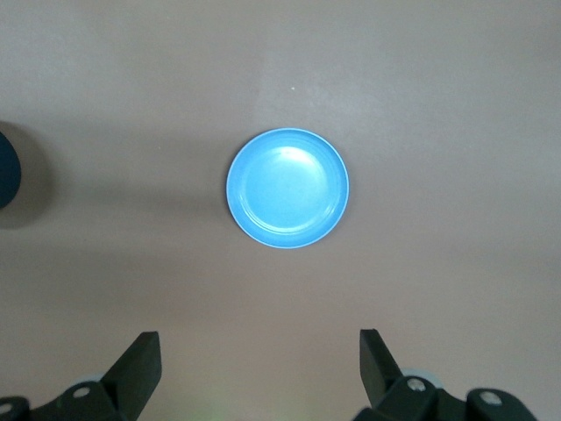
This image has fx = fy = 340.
Does the width of the light-blue plate exceed 20 inches? Return a boolean. false
What's the distance to the light-blue plate from the camera position? 22 inches
